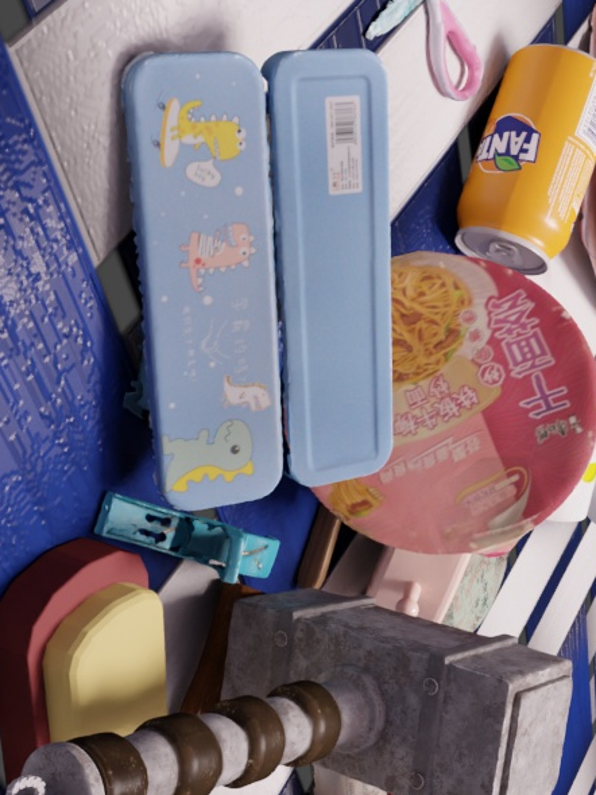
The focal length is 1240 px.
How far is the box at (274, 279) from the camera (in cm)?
57.3
